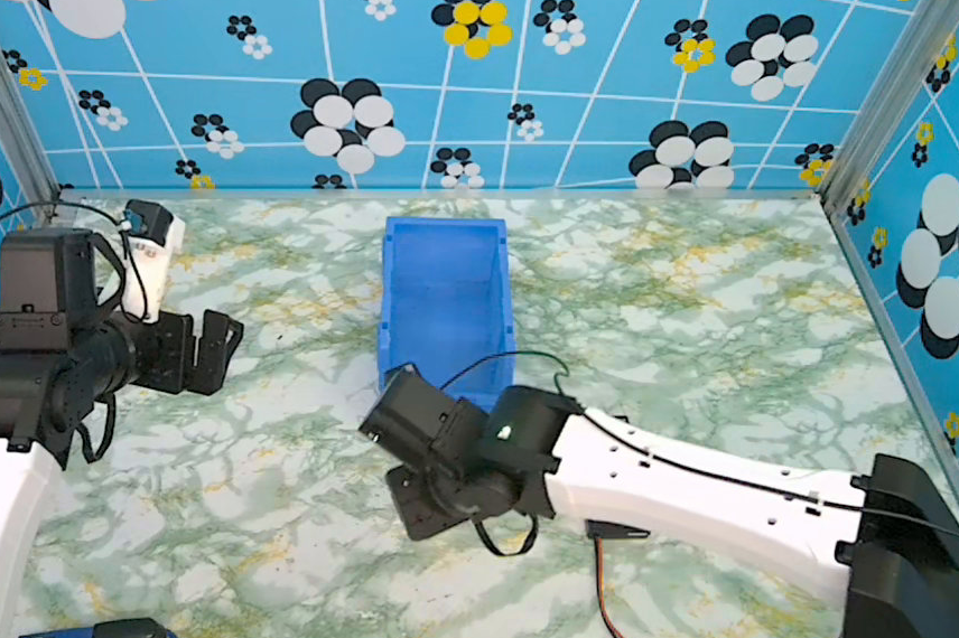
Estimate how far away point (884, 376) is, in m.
1.034
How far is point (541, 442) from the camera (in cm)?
55.1
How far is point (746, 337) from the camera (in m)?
1.064
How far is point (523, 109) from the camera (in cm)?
115.9
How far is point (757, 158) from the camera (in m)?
1.214
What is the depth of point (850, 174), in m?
1.192
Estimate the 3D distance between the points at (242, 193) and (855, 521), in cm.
94.2
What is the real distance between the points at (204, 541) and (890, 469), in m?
0.675
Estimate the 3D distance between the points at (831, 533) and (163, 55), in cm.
93.2
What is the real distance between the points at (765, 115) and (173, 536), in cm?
95.3
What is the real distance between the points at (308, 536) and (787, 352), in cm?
64.0
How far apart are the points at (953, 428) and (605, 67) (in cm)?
61.9
